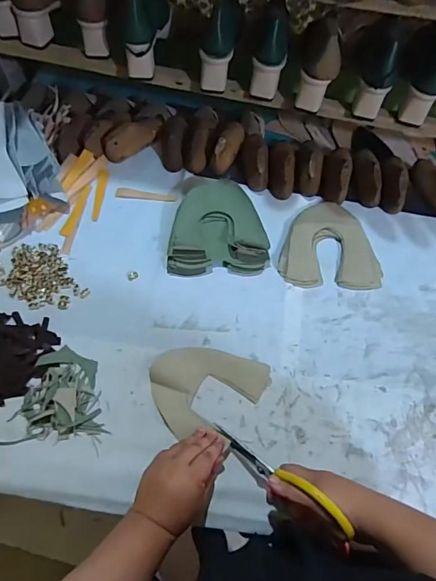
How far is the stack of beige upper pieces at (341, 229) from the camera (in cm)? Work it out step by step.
Edge pixels: (278, 270), (382, 271)
Physical size ≈ 18.5 cm
Apparent size = √((382 - 278)² + (271 - 270)²) = 104 px
Focal length ≈ 410 px
Depth = focal length · physical size / apparent size = 410 · 18.5 / 104 = 72.9 cm
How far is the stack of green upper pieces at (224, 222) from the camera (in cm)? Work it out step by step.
Edge pixels: (168, 243), (269, 243)
Physical size ≈ 18.0 cm
Apparent size = 269 - 168 = 101 px
Depth = focal length · physical size / apparent size = 410 · 18.0 / 101 = 73.1 cm
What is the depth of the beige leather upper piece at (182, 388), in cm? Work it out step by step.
Edge pixels: (149, 379), (271, 379)
Physical size ≈ 18.0 cm
Apparent size = 271 - 149 = 122 px
Depth = focal length · physical size / apparent size = 410 · 18.0 / 122 = 60.5 cm
